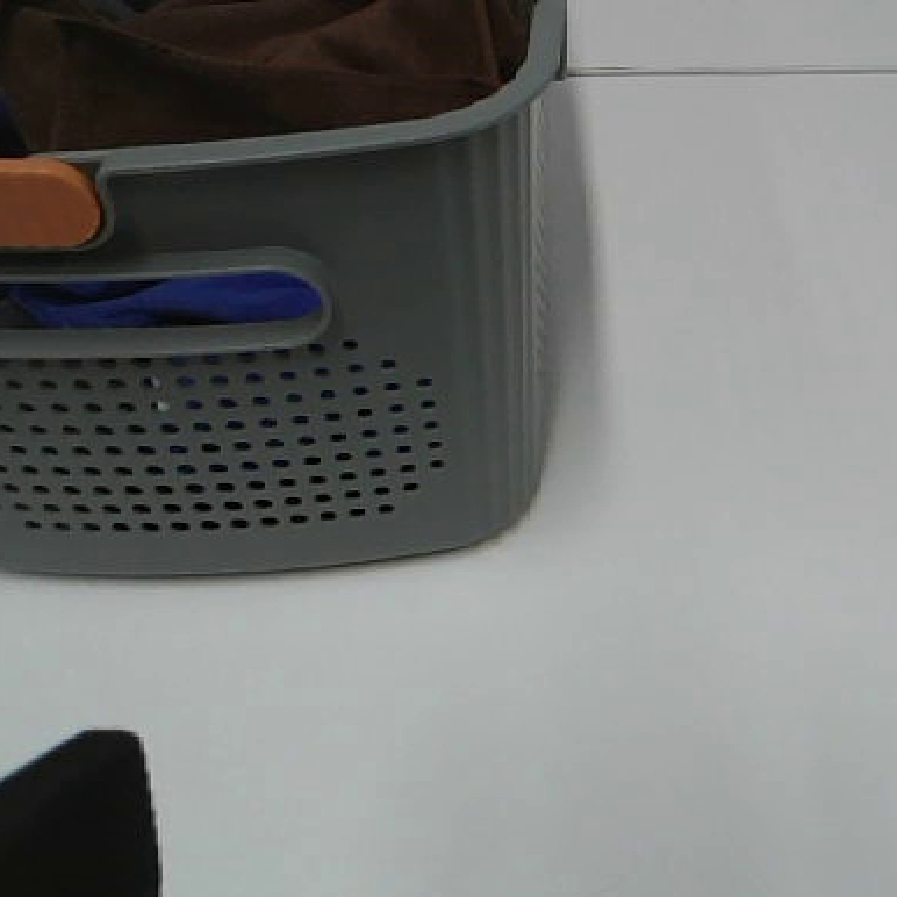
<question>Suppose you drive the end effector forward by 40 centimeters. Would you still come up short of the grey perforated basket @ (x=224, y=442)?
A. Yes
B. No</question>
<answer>B</answer>
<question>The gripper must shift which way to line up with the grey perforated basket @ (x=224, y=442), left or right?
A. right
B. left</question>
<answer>B</answer>
